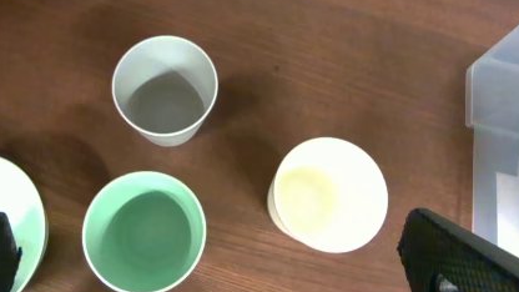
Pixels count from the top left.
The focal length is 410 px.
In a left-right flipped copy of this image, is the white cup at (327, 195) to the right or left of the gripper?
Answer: left
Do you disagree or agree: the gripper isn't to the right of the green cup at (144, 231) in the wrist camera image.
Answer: disagree
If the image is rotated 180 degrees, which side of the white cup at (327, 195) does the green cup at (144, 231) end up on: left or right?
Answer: right
